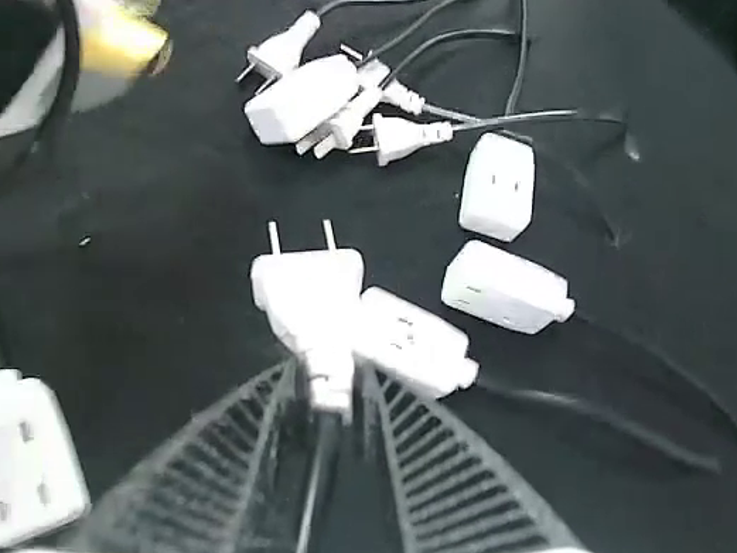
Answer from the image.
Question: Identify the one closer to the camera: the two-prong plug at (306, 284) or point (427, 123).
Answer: the two-prong plug at (306, 284)

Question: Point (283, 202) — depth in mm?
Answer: around 277 millimeters

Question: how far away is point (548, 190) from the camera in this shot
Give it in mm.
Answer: around 316 millimeters

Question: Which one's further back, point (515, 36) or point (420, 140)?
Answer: point (515, 36)

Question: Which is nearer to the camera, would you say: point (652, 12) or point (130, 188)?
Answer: point (130, 188)

